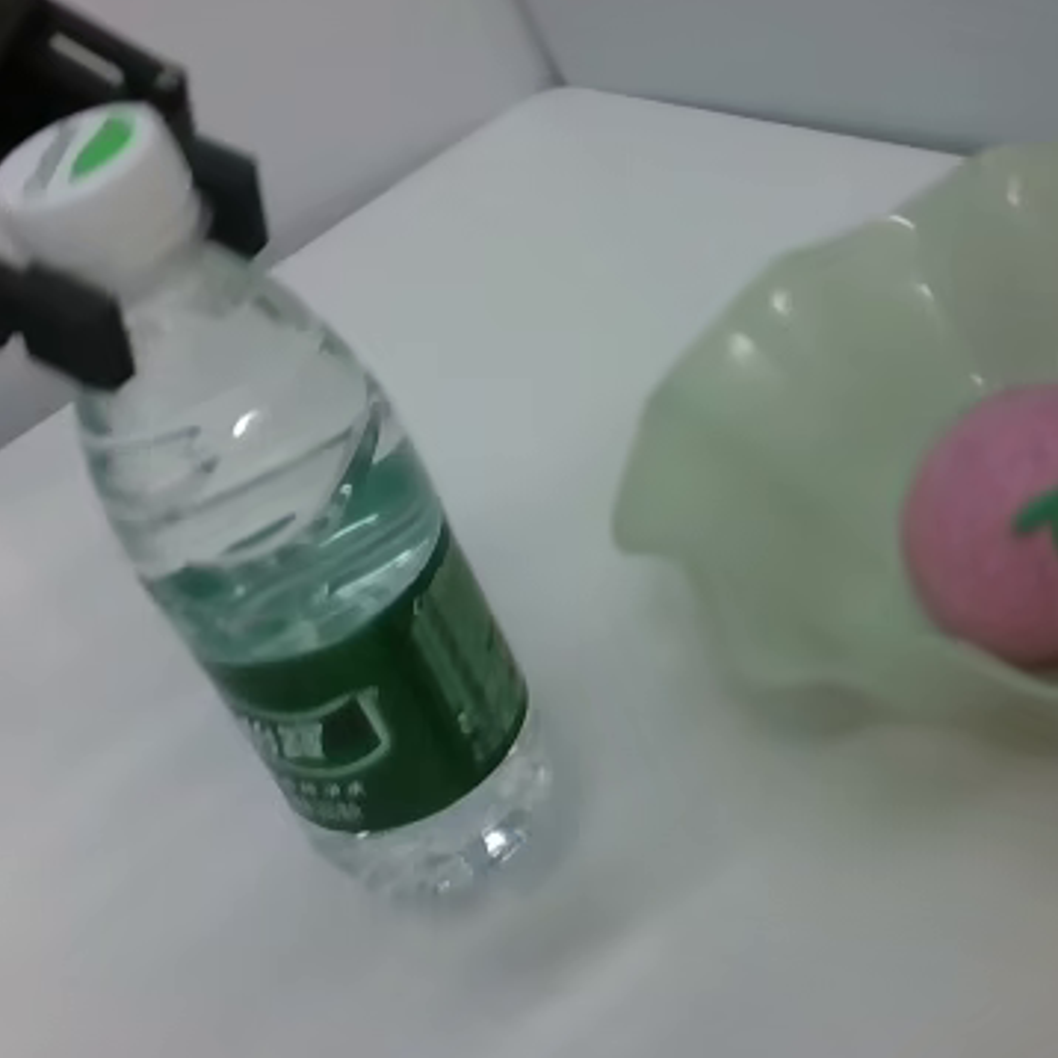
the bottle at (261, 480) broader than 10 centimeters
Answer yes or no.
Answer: No
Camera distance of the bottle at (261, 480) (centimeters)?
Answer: Roughly 34.4 centimeters
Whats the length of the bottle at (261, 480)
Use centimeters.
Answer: Roughly 19.0 centimeters
